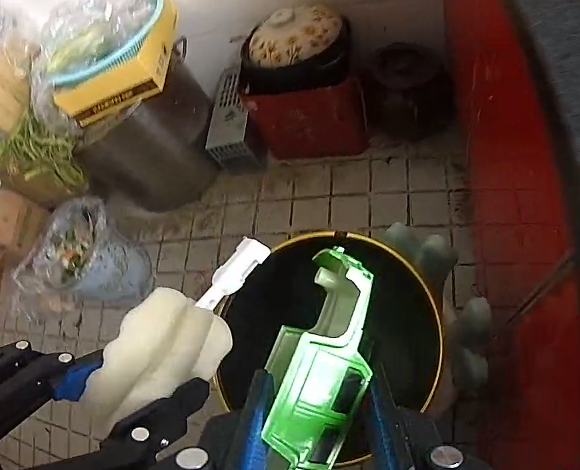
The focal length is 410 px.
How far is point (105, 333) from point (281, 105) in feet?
2.67

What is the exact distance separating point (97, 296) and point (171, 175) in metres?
0.38

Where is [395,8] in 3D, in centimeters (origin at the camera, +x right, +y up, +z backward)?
(25.0, 57.7, -89.2)

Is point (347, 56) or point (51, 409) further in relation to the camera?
point (51, 409)

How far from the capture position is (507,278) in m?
0.45

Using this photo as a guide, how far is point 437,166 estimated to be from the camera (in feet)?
3.26

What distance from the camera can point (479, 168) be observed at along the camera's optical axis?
25.14 inches

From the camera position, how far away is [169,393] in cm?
16.4

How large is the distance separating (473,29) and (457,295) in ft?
1.87

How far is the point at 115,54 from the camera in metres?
0.71

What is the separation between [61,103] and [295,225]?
651 mm

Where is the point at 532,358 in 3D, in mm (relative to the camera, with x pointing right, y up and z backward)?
(224, -110, -318)

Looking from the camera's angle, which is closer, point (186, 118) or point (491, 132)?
point (491, 132)

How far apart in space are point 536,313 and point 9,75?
1.26 metres

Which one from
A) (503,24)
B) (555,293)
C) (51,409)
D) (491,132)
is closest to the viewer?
(555,293)

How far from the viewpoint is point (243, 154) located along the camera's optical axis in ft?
3.54

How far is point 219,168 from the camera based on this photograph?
1.19 metres

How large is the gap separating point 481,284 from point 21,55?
51.22 inches

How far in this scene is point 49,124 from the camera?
0.78m

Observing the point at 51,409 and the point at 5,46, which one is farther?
the point at 51,409

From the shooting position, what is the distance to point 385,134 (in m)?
1.08

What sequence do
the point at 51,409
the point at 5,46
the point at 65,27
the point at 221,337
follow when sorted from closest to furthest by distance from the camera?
the point at 221,337
the point at 65,27
the point at 5,46
the point at 51,409

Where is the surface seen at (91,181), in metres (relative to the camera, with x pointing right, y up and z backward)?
(-0.589, 0.171, -1.112)
